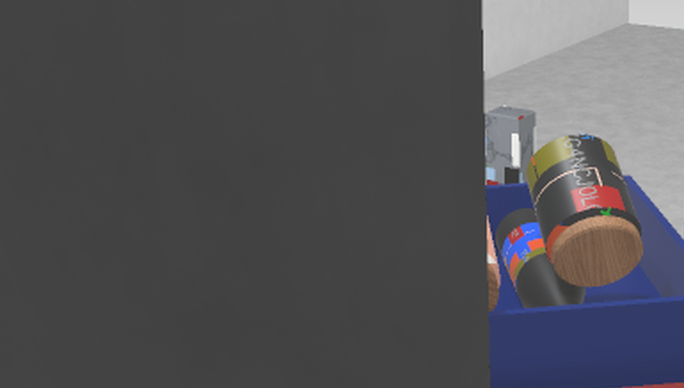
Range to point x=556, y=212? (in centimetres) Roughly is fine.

102

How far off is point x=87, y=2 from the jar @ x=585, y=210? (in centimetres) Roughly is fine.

58

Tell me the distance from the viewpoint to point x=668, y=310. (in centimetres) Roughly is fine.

95

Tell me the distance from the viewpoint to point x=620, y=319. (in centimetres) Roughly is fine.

95

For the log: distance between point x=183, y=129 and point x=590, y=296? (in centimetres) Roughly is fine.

70

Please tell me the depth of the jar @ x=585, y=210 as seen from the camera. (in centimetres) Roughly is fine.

100

